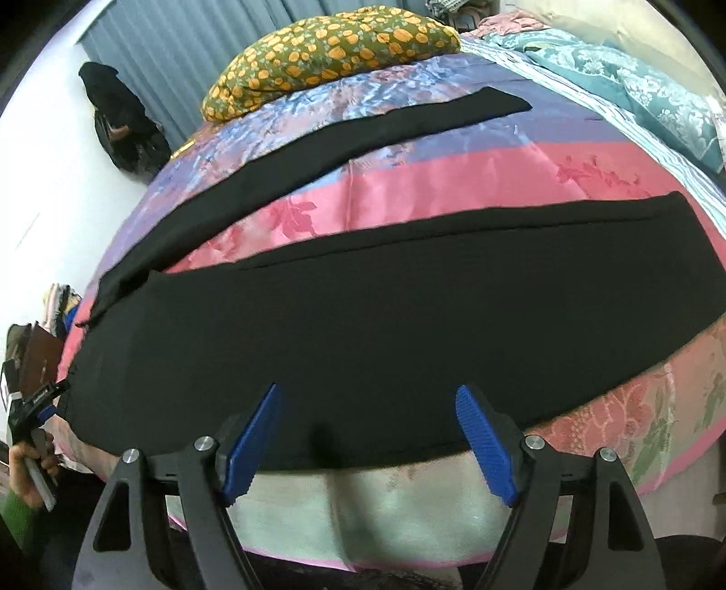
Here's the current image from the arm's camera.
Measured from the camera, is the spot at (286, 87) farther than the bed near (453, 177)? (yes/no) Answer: Yes.
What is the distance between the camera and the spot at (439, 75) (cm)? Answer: Approx. 47.8 cm.
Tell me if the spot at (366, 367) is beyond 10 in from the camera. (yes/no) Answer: No.
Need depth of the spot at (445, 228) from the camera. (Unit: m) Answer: Approx. 0.197 m.
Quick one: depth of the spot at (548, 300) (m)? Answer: Approx. 0.142 m.
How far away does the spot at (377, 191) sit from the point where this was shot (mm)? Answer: Approx. 260 mm.
